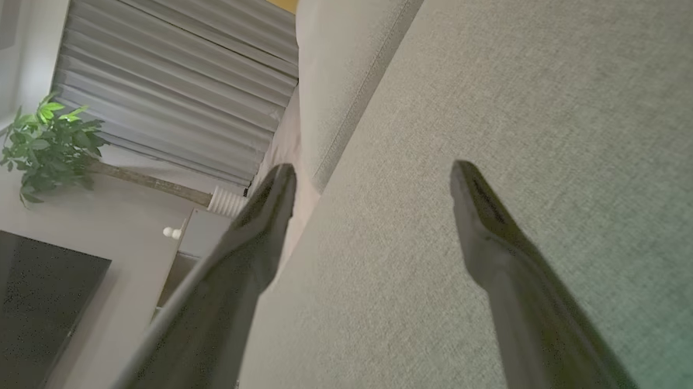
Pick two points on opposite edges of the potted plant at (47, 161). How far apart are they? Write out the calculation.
True size ≈ 77.7 cm
Opposite edges: (34, 202), (66, 107)
Size in the image = √((66 − 34)² + (202 − 107)²) = 100 px
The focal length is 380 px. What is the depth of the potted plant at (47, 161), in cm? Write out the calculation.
Distance = focal length × true size / size in the image = 380 × 77.7 / 100 = 295.3 cm
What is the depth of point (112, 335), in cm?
232.3
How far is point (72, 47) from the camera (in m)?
3.356
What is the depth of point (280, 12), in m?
3.522
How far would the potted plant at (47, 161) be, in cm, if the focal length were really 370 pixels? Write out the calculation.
Distance = focal length × true size / size in the image = 370 × 77.7 / 100 = 287.5 cm
